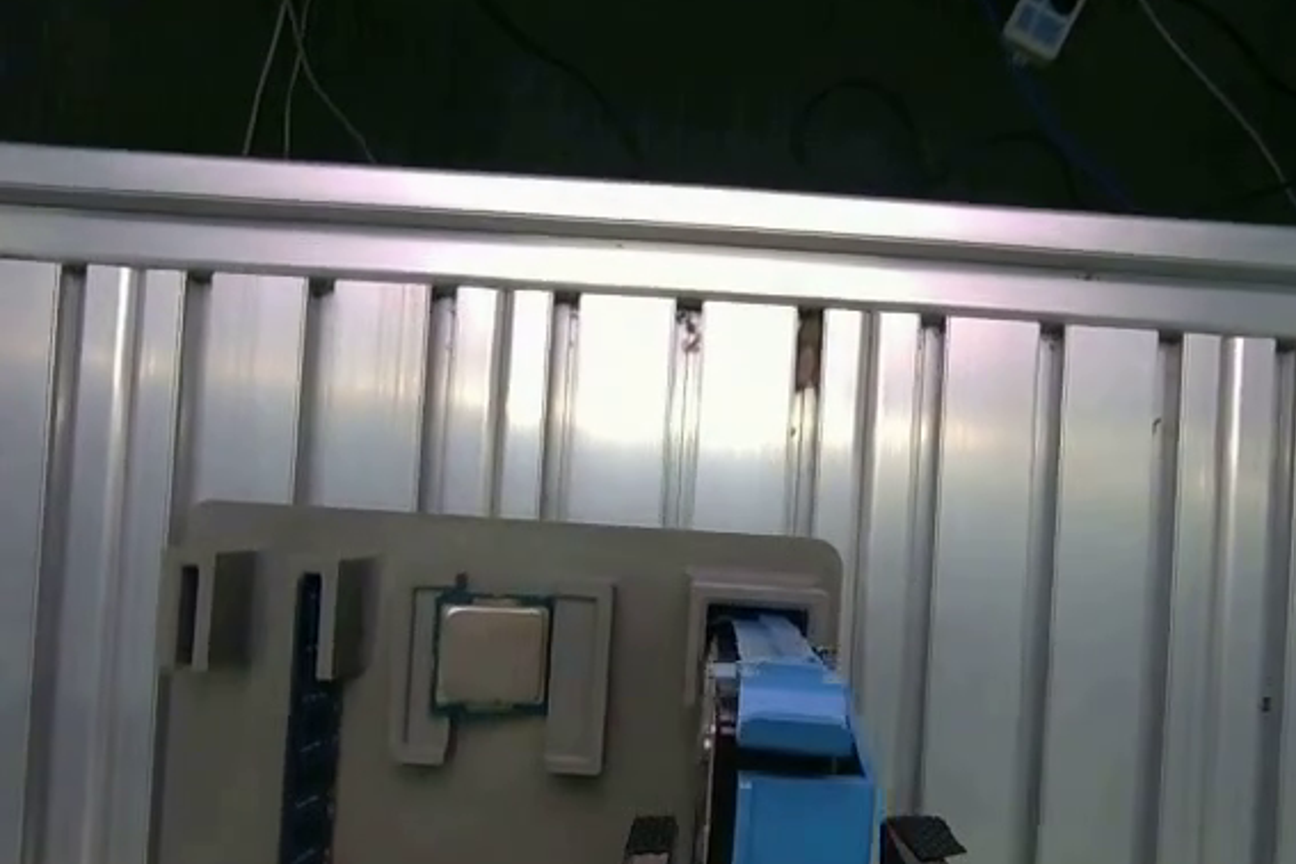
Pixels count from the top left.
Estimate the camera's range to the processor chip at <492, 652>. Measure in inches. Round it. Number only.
11
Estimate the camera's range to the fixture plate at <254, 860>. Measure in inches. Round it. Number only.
11
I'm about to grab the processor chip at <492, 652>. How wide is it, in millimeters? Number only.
33
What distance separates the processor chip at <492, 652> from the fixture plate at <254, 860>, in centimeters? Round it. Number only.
10
